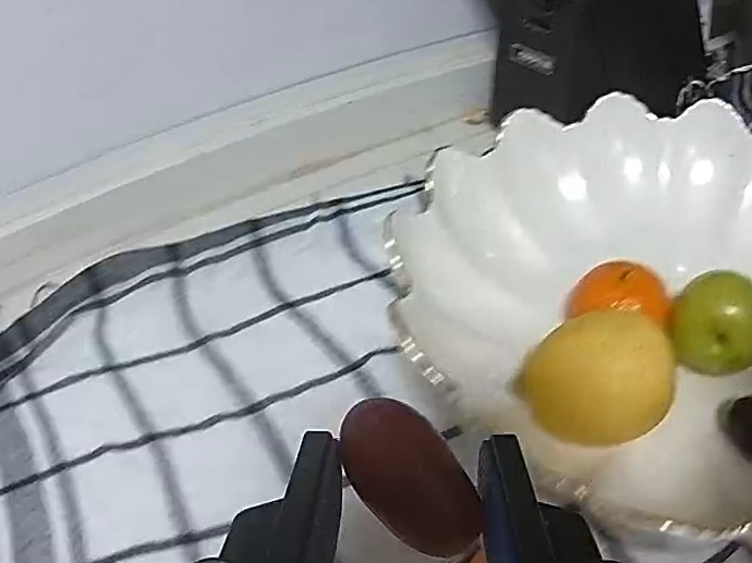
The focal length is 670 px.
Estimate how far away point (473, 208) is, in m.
0.356
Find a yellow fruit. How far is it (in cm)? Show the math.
Position in the image: (601, 381)
Endpoints: (538, 422), (666, 335)
Size in pixels = √((666 − 538)² + (422 − 335)²) = 155 px
Physical size ≈ 6.2 cm
Distance = focal length × physical size ÷ size in pixels = 670 × 6.2 ÷ 155 = 26.8 cm
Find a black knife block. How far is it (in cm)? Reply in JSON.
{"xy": [619, 23], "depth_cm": 40.8}
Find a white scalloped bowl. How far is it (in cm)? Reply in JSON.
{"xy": [686, 195], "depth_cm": 37.6}
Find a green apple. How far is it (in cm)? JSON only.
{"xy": [722, 317], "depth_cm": 27.4}
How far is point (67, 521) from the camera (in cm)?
27.7
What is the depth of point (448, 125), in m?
0.522
